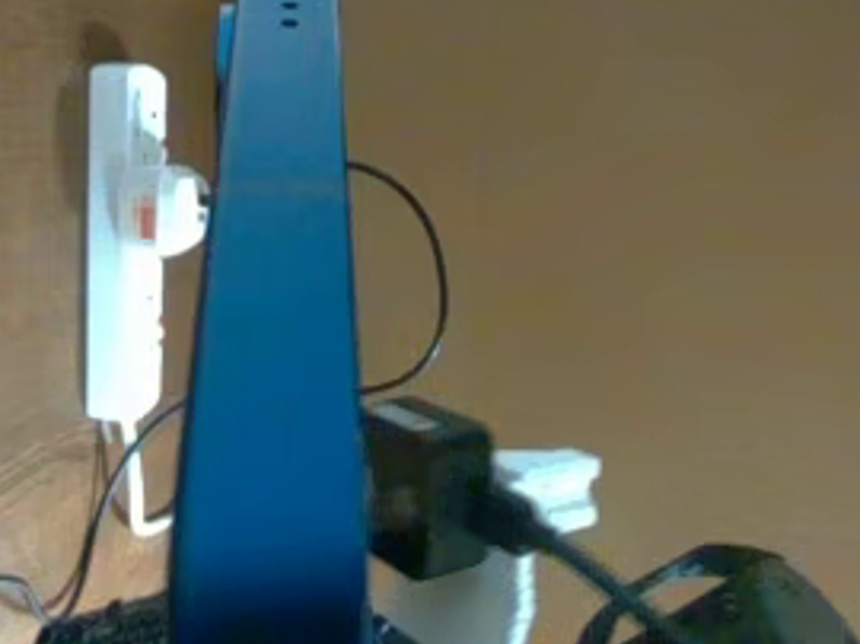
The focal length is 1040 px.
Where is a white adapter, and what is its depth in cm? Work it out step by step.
Location: (144, 192)
Endpoints: (146, 65), (146, 412)
Apparent size = 412 - 65 = 347 px
True size ≈ 20.7 cm
Depth = focal length * true size / apparent size = 1040 * 20.7 / 347 = 62.0 cm
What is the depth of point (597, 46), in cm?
87.4
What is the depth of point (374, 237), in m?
0.960
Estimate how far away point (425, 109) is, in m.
0.926
